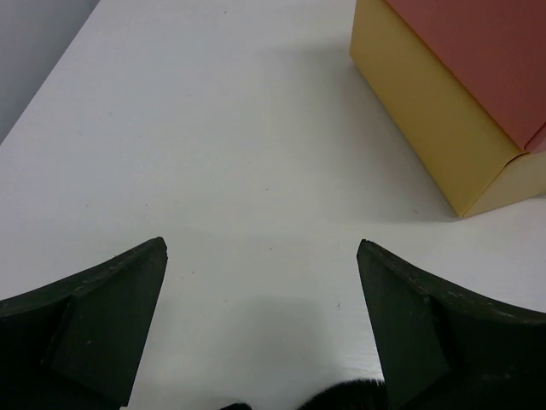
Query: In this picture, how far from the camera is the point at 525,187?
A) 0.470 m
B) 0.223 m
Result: B)
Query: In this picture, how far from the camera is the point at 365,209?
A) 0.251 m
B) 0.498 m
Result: A)
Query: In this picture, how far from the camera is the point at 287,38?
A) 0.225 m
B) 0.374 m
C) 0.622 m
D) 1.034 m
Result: B)
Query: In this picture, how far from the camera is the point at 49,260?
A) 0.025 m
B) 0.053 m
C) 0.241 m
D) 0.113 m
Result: C)
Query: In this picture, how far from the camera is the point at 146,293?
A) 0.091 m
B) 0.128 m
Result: B)
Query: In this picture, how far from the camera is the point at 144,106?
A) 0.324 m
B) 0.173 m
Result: A)
